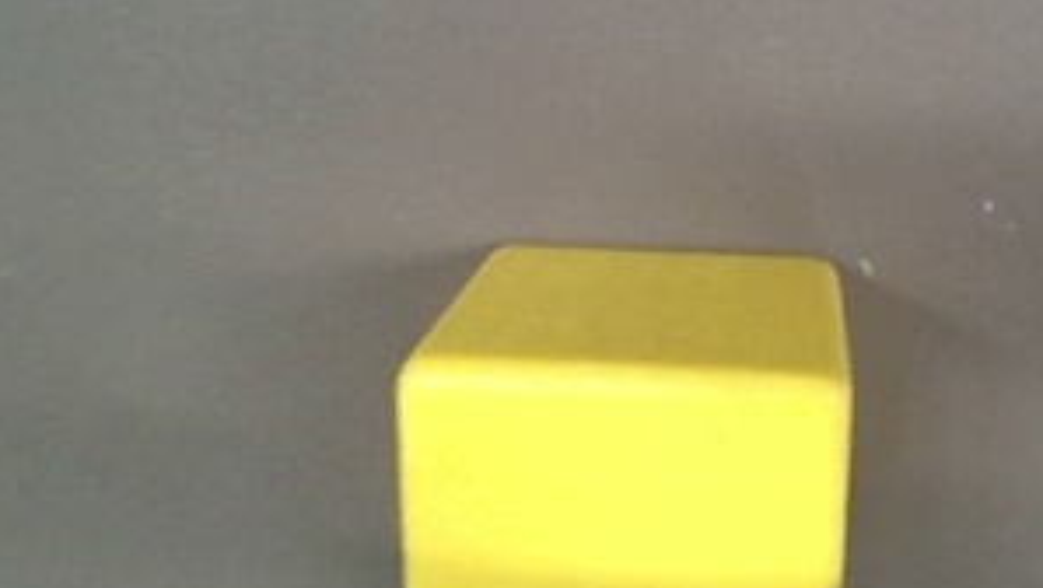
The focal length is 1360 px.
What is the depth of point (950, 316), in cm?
19.0
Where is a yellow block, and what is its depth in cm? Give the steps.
Position in the image: (621, 418)
Endpoints: (402, 500), (846, 518)
Span in pixels = √((846 - 402)² + (518 - 500)²) = 444 px
Physical span ≈ 4.8 cm
Depth = focal length × physical span / span in pixels = 1360 × 4.8 / 444 = 14.7 cm
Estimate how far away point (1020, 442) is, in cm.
19.3
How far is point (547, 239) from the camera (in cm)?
19.0
